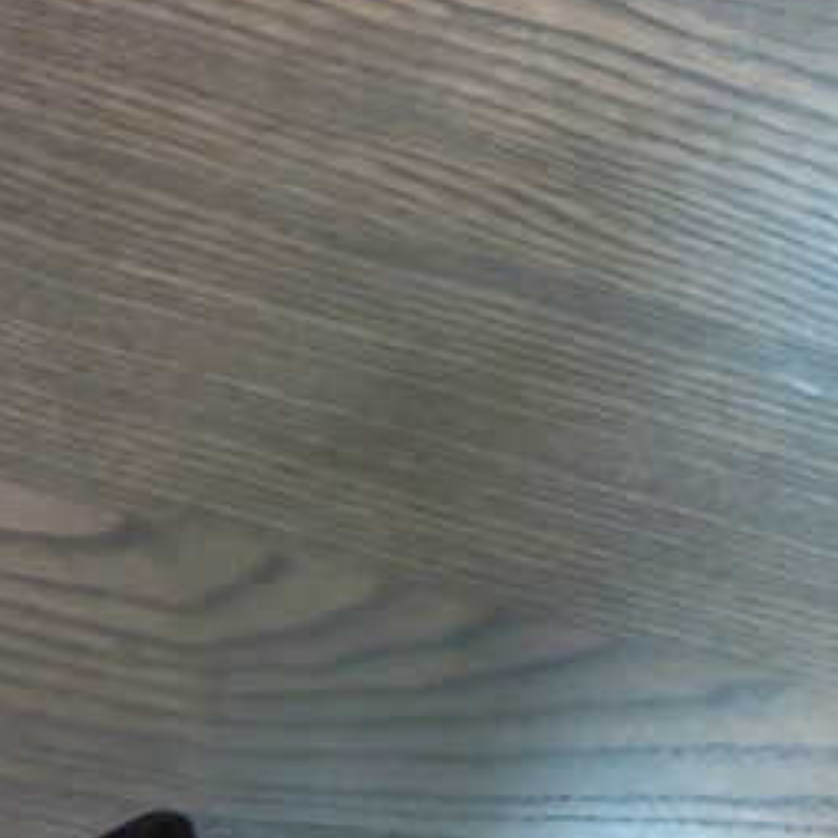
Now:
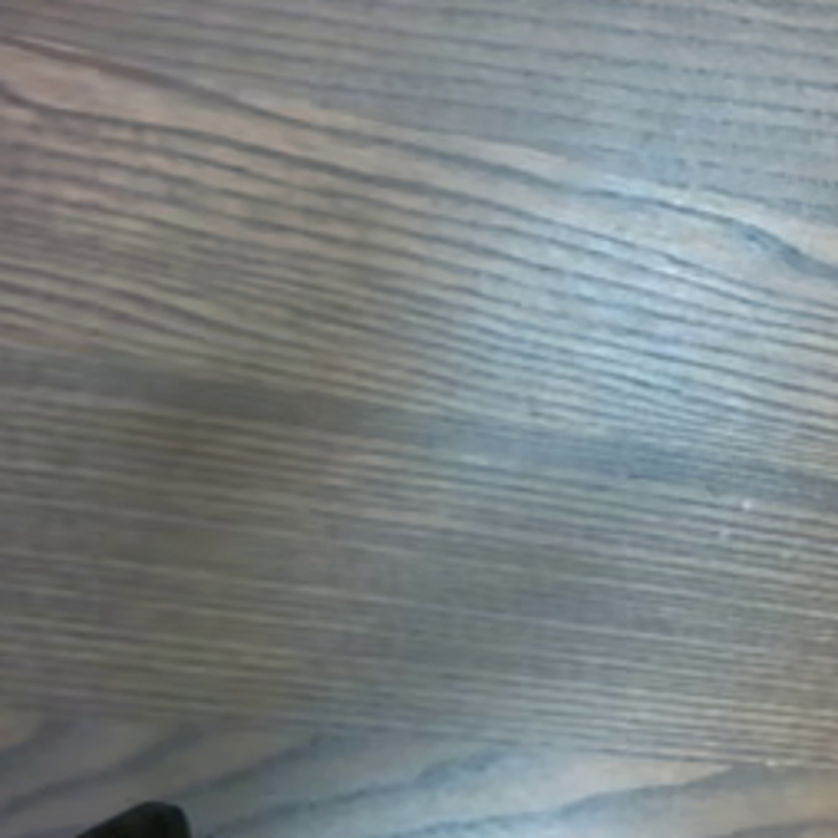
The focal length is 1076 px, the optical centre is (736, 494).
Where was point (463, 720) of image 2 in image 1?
[758, 646]
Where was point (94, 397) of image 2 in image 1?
[464, 285]
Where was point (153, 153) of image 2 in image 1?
[545, 54]
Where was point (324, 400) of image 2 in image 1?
[671, 311]
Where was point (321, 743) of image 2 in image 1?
[623, 646]
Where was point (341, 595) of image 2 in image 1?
[660, 505]
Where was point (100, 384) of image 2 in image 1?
[471, 273]
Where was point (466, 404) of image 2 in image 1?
[805, 330]
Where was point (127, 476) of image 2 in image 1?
[483, 364]
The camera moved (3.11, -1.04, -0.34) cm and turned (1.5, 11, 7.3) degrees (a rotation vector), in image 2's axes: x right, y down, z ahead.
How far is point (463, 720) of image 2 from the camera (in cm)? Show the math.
In image 1: (758, 646)
Lens distortion: small
Corrected for the turn = (758, 646) rotated by (-1.5, -11, -7.3) degrees = (571, 686)
Disparity in x = 571 - 463 = 108 px
Pixels from centre = 571 - 736 = -165 px
Depth = (focal length × move right - pixels from centre × move ahead) / disparity = (1076 × 3.11 - (-165) × (-0.34)) / 108 = (3346.36 - 56.1) / 108 = 3290.26 / 108 = 30.5 cm
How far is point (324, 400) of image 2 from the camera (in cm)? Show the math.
In image 1: (671, 311)
Lens distortion: small
Corrected for the turn = (671, 311) rotated by (-1.5, -11, -7.3) degrees = (438, 358)
Disparity in x = 438 - 324 = 114 px
Pixels from centre = 438 - 736 = -298 px
Depth = (focal length × move right - pixels from centre × move ahead) / disparity = (1076 × 3.11 - (-298) × (-0.34)) / 114 = (3346.36 - 101.32) / 114 = 3245.04 / 114 = 28.5 cm
